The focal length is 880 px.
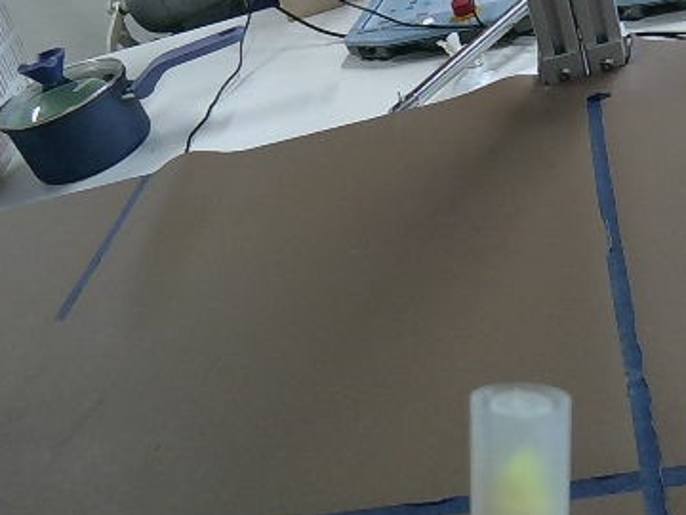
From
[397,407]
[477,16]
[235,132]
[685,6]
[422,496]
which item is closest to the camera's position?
[422,496]

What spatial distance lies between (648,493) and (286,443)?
19.3 centimetres

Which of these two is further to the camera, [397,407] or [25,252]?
[25,252]

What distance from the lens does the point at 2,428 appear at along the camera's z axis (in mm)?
586

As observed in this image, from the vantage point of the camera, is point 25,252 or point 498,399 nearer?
point 498,399

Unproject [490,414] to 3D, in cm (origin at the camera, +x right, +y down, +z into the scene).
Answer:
(2.3, 2.4, 13.6)

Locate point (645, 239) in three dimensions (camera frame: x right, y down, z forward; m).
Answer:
(0.174, -0.010, 0.493)

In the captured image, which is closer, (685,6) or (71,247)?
(71,247)

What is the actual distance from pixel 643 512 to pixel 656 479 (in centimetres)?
1.7

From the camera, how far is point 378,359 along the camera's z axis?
500 mm

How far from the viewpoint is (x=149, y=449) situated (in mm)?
514

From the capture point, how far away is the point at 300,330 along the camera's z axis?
0.549 metres

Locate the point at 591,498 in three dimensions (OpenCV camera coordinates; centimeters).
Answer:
(10.8, 10.5, 37.6)

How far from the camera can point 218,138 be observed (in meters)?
1.091

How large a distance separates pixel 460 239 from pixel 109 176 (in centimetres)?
66.7

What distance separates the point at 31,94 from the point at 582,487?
0.977 m

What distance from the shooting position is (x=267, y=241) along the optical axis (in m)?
0.647

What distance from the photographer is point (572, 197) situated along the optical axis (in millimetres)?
550

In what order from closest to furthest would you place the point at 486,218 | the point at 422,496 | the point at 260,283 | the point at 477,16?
the point at 422,496 < the point at 486,218 < the point at 260,283 < the point at 477,16

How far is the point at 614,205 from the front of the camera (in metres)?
0.529

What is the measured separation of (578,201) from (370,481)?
0.228m

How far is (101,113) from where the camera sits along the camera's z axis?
1.110 meters

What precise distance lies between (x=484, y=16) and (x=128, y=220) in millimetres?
498
